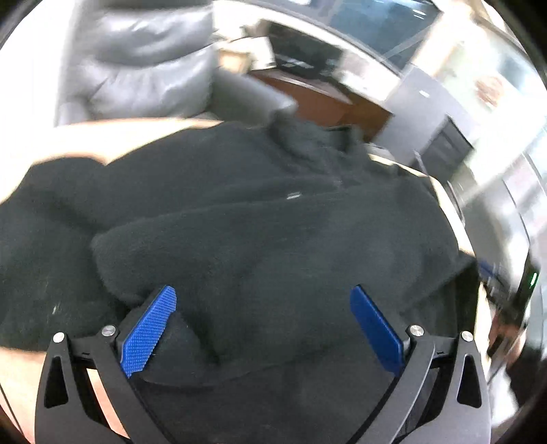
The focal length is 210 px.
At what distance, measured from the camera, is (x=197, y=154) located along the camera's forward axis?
0.762ft

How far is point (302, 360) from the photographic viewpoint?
152 mm

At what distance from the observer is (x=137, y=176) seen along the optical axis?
0.188 meters

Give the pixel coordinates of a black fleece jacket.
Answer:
(259, 219)

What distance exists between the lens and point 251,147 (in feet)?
0.881

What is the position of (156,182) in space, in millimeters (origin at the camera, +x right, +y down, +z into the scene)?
(-112, -44, 194)

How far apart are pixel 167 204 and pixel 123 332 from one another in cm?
14.5

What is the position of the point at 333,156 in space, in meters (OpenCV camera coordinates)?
(0.112, -0.113, 0.323)

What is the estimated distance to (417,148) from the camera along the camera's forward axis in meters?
1.327

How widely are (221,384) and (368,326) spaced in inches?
4.48

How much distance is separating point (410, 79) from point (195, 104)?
1.858 meters

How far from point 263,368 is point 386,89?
220.9cm

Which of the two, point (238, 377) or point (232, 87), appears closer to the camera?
point (238, 377)

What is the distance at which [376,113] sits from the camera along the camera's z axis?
1.259m

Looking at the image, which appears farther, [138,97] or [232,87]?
[232,87]

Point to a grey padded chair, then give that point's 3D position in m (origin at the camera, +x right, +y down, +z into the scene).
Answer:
(143, 65), at (-0.417, -0.551, 0.480)

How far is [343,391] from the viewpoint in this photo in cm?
13.9

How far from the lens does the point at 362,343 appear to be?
0.170 metres

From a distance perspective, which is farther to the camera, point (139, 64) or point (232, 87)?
point (232, 87)
